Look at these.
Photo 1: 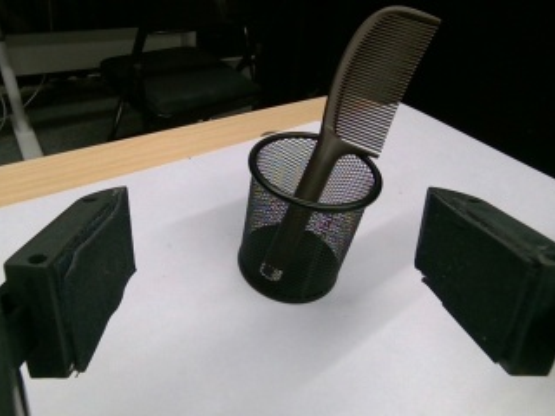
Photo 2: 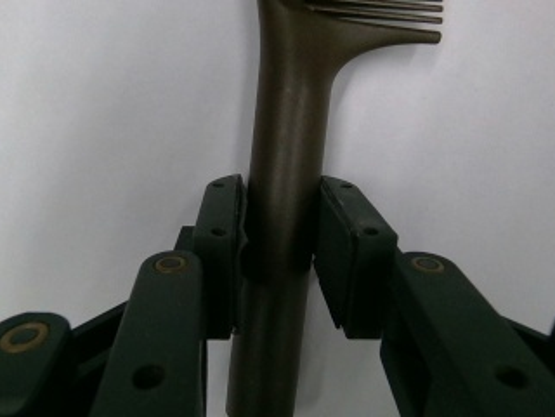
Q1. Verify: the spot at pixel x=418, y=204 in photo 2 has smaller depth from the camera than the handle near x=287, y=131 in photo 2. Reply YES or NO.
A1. NO

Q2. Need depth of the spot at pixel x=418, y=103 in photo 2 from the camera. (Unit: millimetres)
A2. 109 millimetres

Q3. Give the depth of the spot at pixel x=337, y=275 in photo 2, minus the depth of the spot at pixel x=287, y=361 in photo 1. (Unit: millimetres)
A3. -168 millimetres

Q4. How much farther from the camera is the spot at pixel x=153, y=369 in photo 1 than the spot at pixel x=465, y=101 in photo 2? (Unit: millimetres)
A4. 119 millimetres

